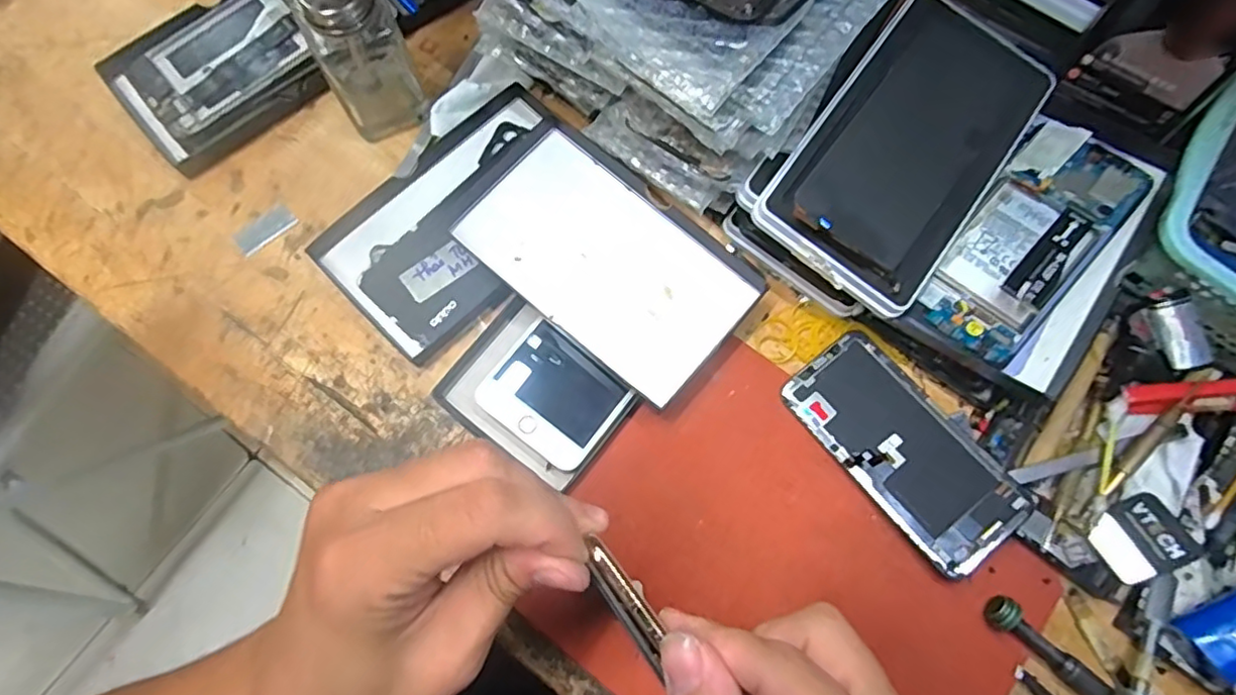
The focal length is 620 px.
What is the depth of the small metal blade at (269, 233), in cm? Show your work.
Endpoints: (238, 247), (291, 212)
Actual size ≈ 4.2 cm
Apparent size = sqrt((291 - 238)^2 + (247 - 212)^2) = 64 px
Depth = focal length * actual size / apparent size = 620 * 4.2 / 64 = 40.7 cm
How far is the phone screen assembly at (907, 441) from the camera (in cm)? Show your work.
Endpoints: (818, 355), (998, 546)
Actual size ≈ 15.5 cm
Apparent size = sqrt((998 - 818)^2 + (546 - 355)^2) = 262 px
Depth = focal length * actual size / apparent size = 620 * 15.5 / 262 = 36.7 cm
